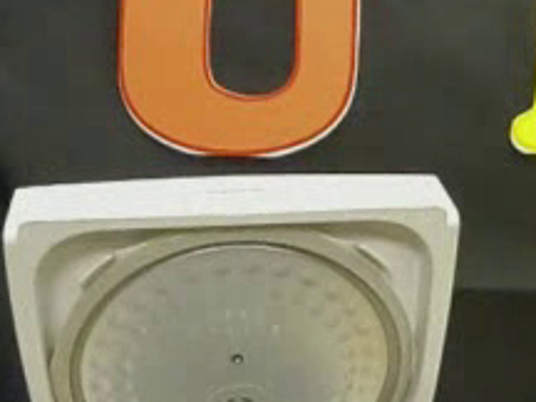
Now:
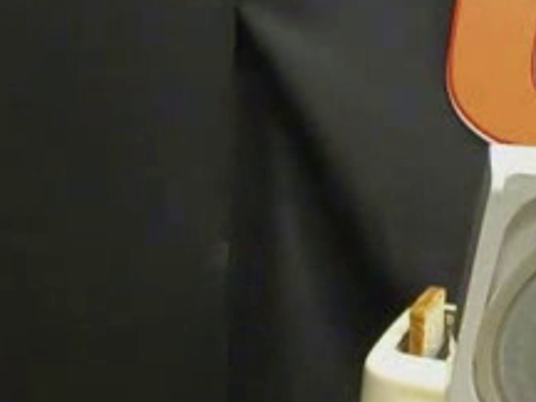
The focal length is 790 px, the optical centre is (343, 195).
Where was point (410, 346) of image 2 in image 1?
hidden
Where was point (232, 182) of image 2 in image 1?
out of view
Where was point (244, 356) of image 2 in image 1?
out of view
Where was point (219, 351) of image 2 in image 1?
out of view
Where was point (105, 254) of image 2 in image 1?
out of view
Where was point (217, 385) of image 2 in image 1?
out of view
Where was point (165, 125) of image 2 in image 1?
out of view
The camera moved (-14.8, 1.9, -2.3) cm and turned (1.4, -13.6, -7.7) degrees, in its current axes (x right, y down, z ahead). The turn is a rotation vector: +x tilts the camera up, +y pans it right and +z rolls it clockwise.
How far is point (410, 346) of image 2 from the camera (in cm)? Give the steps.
Match in image 1: hidden, so can't triangulate
Depth ≈ 68.1 cm
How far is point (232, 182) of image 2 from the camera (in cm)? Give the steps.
Match in image 1: out of view, so can't triangulate
Depth ≈ 98.3 cm
